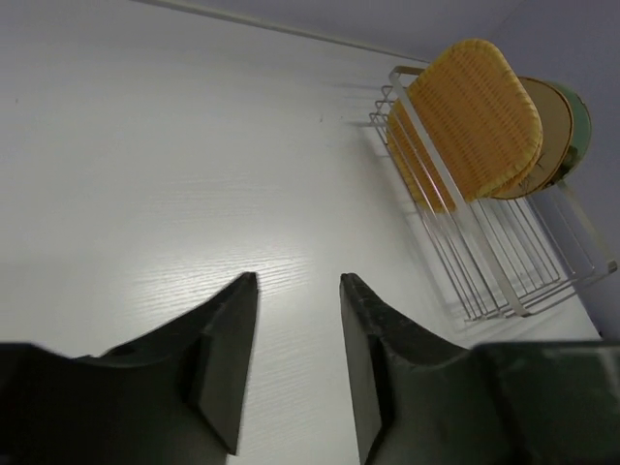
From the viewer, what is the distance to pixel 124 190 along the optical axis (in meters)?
0.396

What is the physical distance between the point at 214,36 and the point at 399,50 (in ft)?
1.461

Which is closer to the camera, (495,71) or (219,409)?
(219,409)

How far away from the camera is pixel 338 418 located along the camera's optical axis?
39.3cm

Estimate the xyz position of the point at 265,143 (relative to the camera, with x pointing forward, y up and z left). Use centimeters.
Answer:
(51.9, 12.9, 6.4)

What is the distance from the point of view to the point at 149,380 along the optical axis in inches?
2.02

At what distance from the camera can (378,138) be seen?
64.5cm

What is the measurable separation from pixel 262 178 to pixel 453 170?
291mm

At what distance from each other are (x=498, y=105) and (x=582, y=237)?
0.420 meters

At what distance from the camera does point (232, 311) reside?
0.335 ft

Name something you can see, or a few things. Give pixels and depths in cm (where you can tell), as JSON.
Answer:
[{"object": "orange square plate", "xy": [475, 111], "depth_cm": 53.5}, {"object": "rack", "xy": [504, 263]}]

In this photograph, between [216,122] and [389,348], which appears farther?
[216,122]

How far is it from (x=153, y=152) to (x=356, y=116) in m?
0.351

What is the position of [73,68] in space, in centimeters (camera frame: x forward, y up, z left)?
(43.2, 19.6, 27.6)

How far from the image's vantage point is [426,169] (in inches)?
23.05

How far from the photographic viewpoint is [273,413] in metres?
0.365

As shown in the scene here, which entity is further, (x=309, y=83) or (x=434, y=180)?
(x=309, y=83)

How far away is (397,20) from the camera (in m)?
0.758
